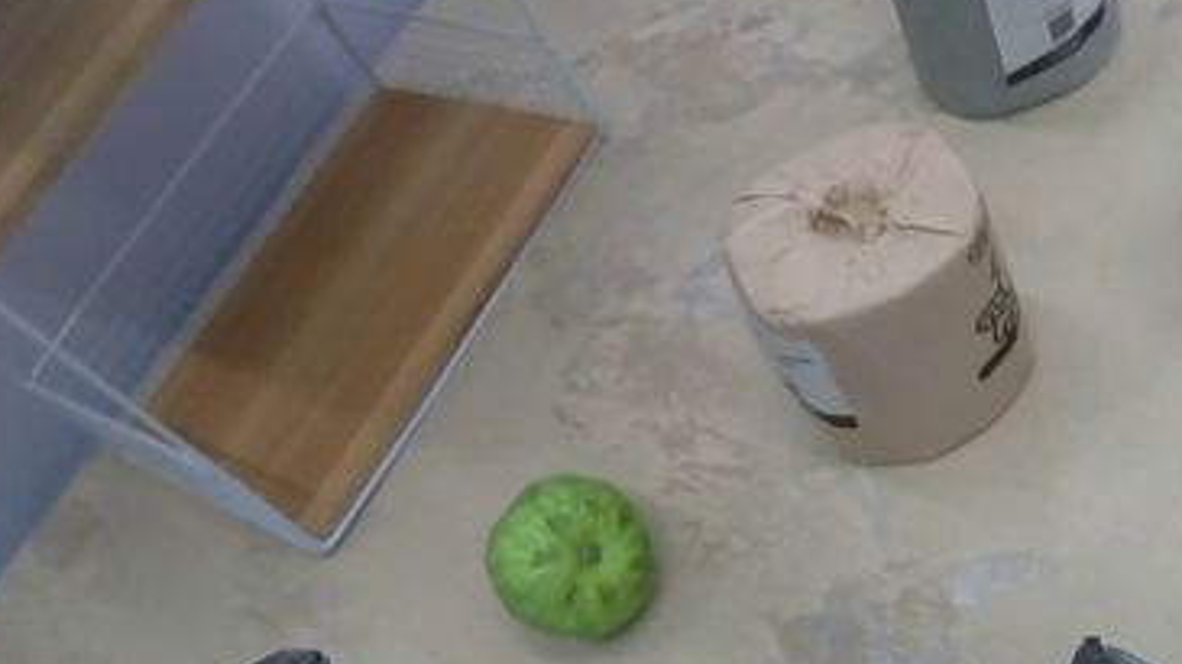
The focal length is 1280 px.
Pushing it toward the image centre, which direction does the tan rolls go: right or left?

left

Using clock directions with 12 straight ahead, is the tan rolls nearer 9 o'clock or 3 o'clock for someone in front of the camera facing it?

9 o'clock

